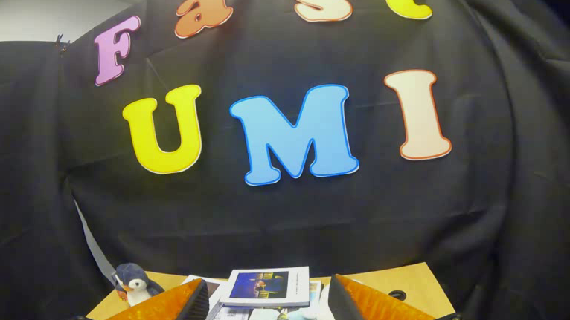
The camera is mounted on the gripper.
- What's the camera's distance to the spot at pixel (x=454, y=159)?
- 26.4 inches
- Next, the distance between the spot at pixel (x=454, y=159) and the spot at pixel (x=231, y=113).
- 29.6 inches
- Let me know the depth of the spot at pixel (x=233, y=99).
- 30.2 inches
- Need depth of the spot at pixel (x=266, y=96) from the camera.
- 29.6 inches
- From this vantage point, how far off is the spot at pixel (x=455, y=70)?
- 24.4 inches
- How far is the spot at pixel (x=231, y=113) from where the picture was taken?
- 30.5 inches
- What distance separates the spot at pixel (x=344, y=59) from the camera?
- 27.4 inches
